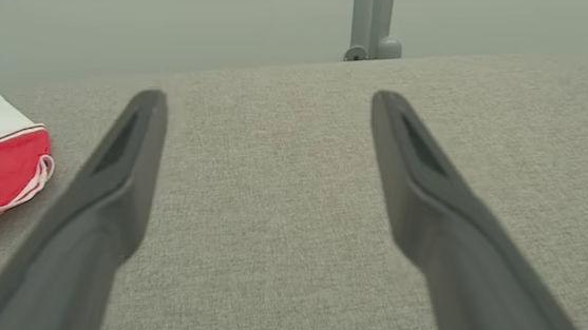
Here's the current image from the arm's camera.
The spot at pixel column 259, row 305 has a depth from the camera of 273mm.
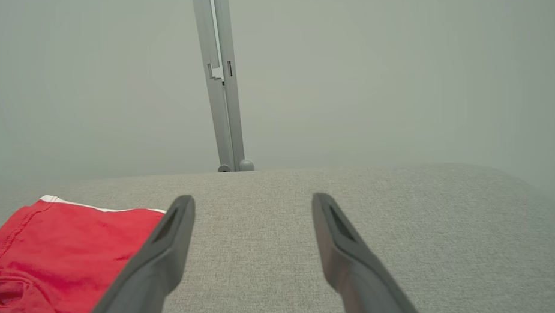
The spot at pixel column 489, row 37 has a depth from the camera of 689mm.
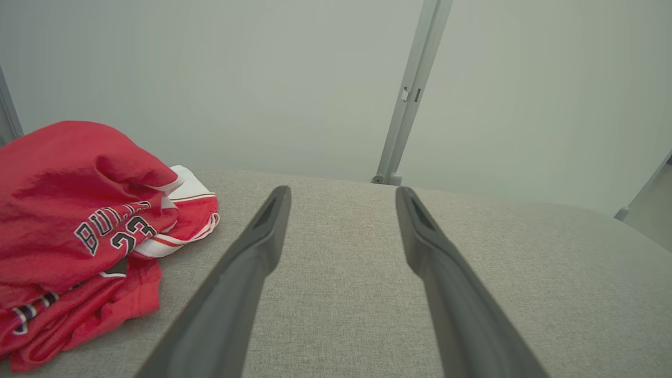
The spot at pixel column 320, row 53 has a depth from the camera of 614mm.
